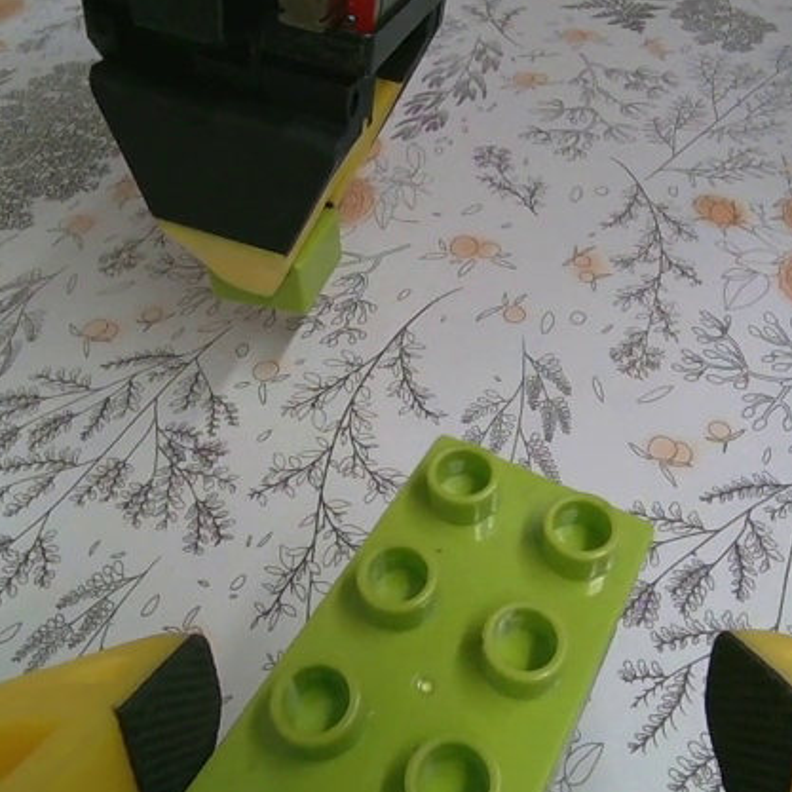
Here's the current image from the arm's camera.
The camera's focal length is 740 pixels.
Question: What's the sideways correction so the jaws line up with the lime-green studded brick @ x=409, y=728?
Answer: Something like 5 millimeters left.

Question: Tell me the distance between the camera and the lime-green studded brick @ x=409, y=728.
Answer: I'd estimate 71 millimeters.

